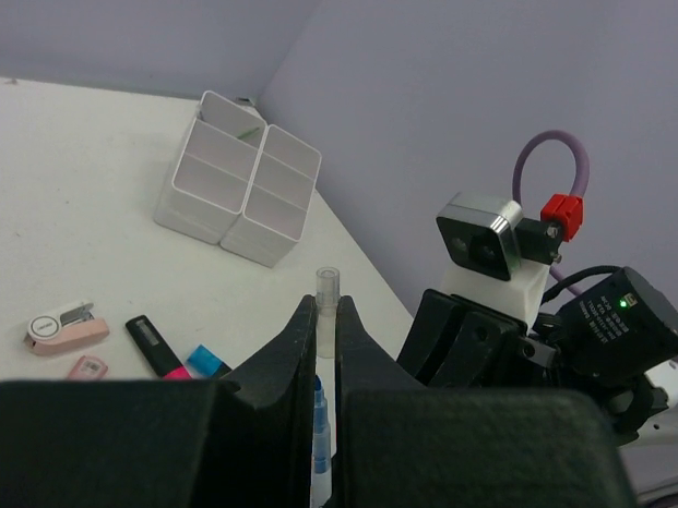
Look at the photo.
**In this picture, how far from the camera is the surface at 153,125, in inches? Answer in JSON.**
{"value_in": 27.1}

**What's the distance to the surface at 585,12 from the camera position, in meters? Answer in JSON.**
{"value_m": 0.601}

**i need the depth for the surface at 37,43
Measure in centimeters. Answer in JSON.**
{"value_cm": 59.5}

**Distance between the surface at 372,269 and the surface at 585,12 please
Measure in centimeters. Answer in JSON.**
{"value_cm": 52.4}

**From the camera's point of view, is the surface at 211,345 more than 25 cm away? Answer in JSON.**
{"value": true}

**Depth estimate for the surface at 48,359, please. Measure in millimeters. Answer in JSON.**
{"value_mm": 394}

